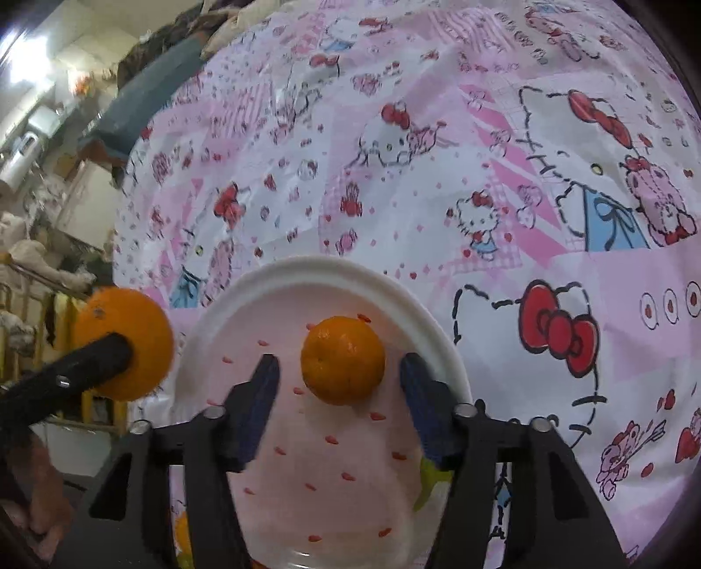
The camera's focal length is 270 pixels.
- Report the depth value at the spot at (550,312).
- about 92 mm
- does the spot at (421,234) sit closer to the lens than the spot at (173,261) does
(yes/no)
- yes
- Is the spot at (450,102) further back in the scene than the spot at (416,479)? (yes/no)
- yes
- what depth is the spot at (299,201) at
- about 182 mm
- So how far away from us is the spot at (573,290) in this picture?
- about 88 mm
